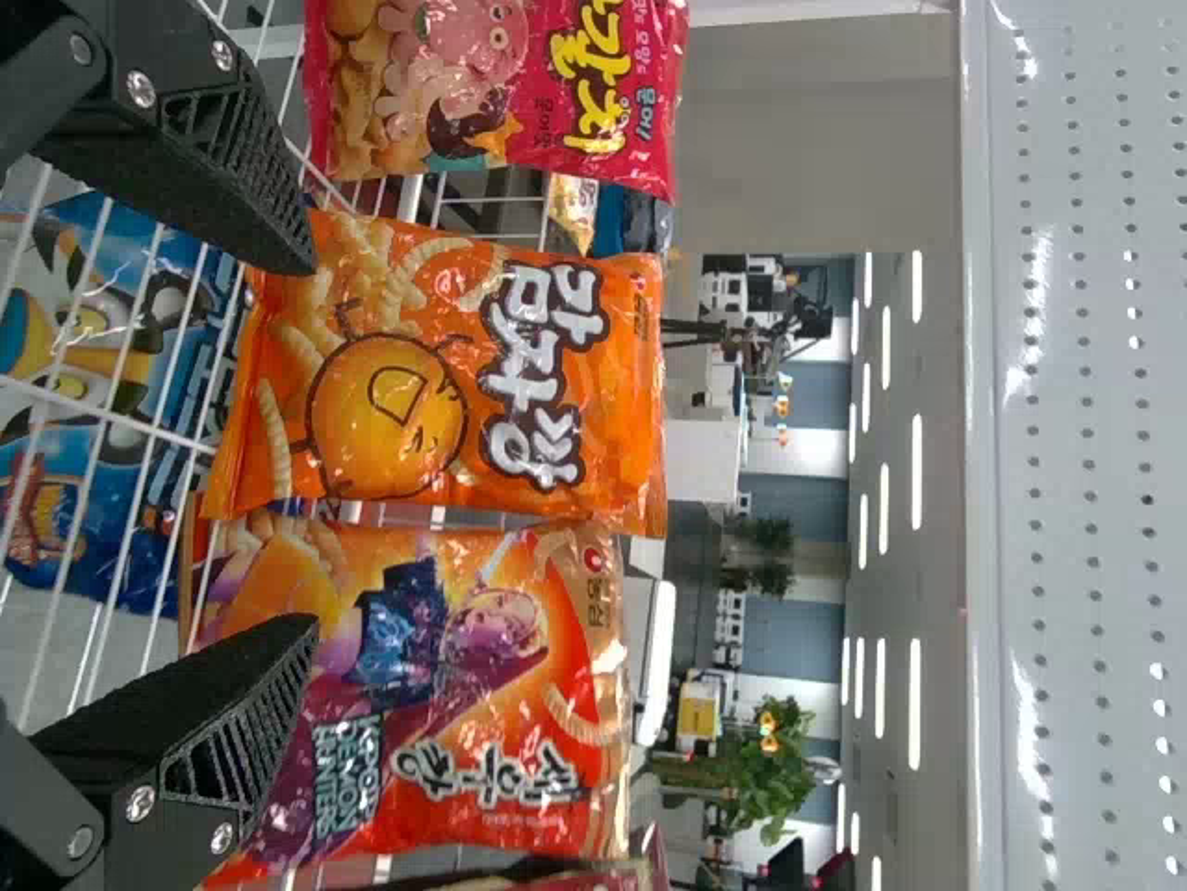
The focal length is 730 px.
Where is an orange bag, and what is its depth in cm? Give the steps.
Pixel: (438, 370)
Edge pixels: (239, 364), (662, 380)
Size in pixels = √((662 - 239)² + (380 - 364)²) = 423 px
Physical size ≈ 21.4 cm
Distance from the camera = focal length · physical size / size in pixels = 730 · 21.4 / 423 = 36.9 cm
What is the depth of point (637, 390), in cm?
39.4
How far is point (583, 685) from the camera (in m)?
0.366
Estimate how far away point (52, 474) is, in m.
0.371
